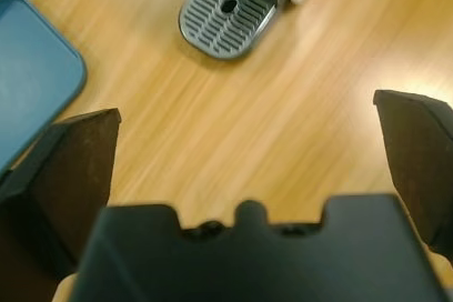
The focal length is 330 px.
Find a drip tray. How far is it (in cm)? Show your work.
Location: (223, 17)
Opposite edges: (186, 0), (258, 38)
Apparent size = sqrt((258 - 186)^2 + (38 - 0)^2) = 81 px
Real size: about 8.4 cm
Depth = focal length * real size / apparent size = 330 * 8.4 / 81 = 34.2 cm
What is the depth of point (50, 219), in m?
0.079
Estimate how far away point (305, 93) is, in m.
0.326
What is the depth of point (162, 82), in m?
0.352
